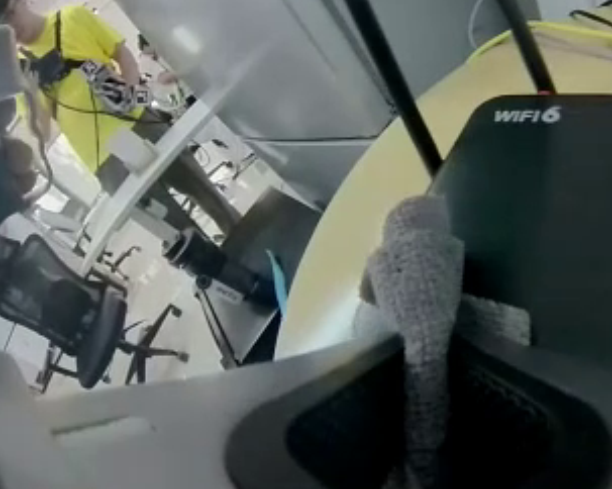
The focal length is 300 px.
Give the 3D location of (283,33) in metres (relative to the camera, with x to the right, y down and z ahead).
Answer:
(-0.038, -0.220, 0.290)

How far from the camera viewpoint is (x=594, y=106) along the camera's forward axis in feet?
0.317

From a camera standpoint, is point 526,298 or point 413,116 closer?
point 526,298

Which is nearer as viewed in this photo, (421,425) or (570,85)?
(421,425)

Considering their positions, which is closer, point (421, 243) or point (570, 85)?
point (421, 243)

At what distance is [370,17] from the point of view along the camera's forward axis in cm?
12.2

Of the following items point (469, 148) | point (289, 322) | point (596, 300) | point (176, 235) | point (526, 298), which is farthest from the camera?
point (176, 235)

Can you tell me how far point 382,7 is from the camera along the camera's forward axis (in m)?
0.312

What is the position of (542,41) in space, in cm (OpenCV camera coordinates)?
(22.5, -20.6, 19.9)

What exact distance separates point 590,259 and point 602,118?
0.081m

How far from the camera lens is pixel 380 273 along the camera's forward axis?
0.343ft

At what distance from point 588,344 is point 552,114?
0.401ft

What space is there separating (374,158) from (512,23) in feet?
0.579

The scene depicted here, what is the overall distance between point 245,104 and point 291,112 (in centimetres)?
14.1

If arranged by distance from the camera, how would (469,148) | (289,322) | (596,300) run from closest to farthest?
1. (596,300)
2. (469,148)
3. (289,322)

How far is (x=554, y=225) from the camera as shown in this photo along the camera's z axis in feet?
0.312

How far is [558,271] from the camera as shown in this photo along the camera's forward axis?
0.087 meters

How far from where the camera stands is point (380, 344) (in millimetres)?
95

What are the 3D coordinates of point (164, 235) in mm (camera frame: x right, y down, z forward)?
(-536, -23, 1204)

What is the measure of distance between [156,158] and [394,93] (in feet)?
3.211

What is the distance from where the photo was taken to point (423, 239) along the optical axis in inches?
3.86

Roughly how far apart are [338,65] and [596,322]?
1.072ft

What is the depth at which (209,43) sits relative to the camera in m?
0.424
